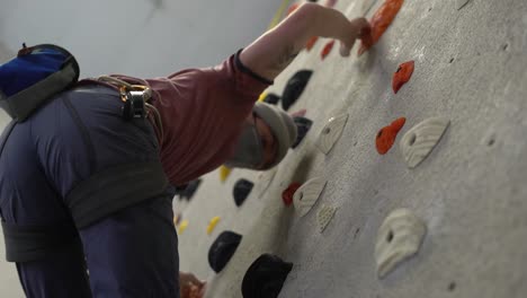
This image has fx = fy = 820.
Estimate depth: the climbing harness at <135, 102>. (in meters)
2.131 m
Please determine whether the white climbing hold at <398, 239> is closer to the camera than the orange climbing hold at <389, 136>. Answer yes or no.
yes
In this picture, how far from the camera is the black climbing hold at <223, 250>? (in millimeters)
2807 mm
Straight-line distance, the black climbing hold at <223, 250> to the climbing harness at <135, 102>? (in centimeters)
84.6 cm
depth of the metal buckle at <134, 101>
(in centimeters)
213.1 cm
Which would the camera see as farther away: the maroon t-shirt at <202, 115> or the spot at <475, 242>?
the maroon t-shirt at <202, 115>
